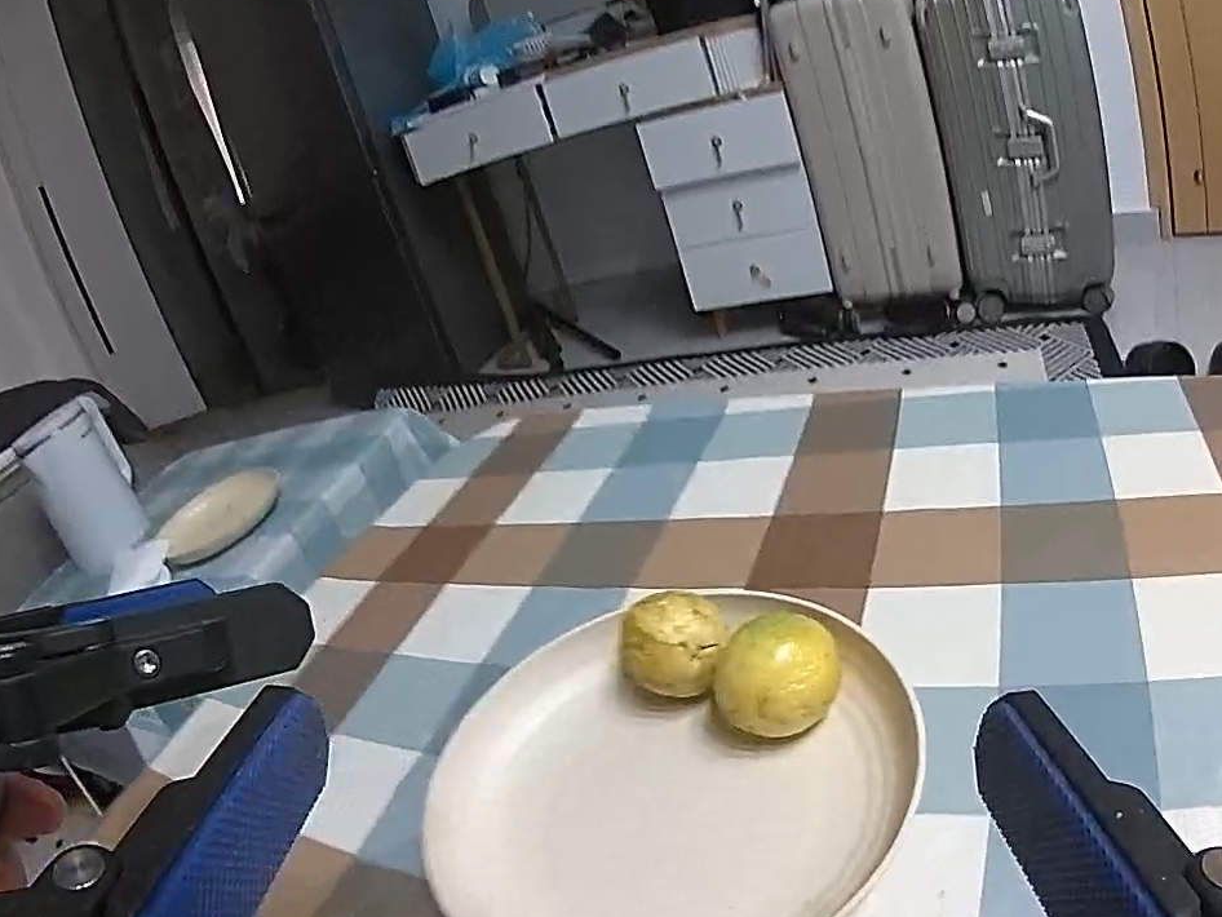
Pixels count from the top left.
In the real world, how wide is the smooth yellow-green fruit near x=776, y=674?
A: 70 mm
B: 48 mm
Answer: B: 48 mm
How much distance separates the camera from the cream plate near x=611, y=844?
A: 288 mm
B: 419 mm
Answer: A: 288 mm
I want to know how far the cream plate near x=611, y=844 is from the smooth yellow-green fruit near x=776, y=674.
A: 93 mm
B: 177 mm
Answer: A: 93 mm
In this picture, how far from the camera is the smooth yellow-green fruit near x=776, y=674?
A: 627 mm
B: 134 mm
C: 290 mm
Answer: C: 290 mm
